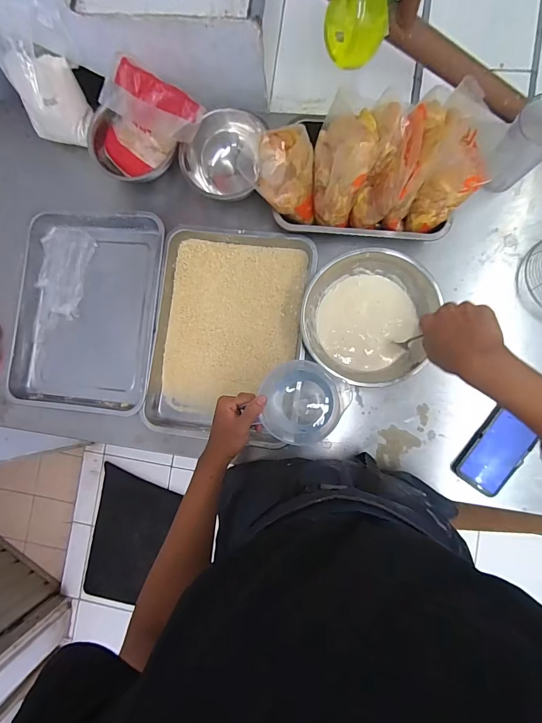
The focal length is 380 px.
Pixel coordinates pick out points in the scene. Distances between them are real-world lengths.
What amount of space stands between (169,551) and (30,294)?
58.9 centimetres

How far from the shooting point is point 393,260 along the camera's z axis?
68.6cm

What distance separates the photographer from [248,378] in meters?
0.725

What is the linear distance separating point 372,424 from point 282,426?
0.574ft

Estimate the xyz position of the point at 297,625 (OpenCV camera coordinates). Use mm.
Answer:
(25, 258, 364)

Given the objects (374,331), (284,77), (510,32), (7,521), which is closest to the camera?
(374,331)

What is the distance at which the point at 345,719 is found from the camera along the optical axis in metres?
0.331

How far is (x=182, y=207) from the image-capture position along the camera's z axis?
83.5cm

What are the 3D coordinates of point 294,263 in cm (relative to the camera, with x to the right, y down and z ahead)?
(4.4, -18.6, 72.9)

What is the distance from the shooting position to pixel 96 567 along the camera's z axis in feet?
5.164

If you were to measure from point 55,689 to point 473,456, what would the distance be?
0.665m

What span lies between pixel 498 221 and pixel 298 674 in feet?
2.535

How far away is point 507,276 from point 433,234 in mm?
173

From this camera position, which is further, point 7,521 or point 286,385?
point 7,521

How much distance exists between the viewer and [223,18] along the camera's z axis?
0.608 meters

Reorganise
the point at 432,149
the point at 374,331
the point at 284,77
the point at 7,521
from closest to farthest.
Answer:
the point at 432,149, the point at 374,331, the point at 284,77, the point at 7,521

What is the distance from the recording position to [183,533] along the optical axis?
0.499 metres

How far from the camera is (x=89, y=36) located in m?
0.652

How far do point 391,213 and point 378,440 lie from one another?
400 mm

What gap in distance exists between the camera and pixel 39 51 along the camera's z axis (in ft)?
2.239

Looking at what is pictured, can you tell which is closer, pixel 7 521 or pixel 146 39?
pixel 146 39

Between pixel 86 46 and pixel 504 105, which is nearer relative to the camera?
pixel 86 46

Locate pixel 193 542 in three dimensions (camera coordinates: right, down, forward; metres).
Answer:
(-0.104, 0.243, 0.498)
